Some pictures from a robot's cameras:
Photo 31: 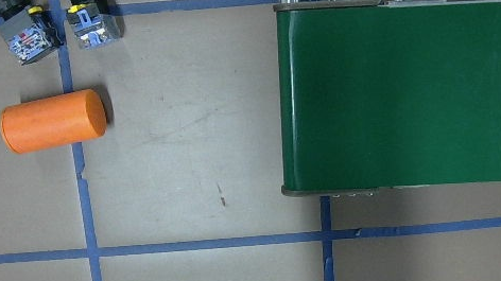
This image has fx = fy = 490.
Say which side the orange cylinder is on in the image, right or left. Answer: Left
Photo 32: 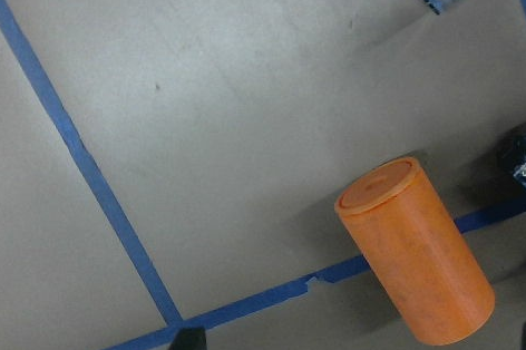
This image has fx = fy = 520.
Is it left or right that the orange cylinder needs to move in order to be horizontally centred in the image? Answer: Left
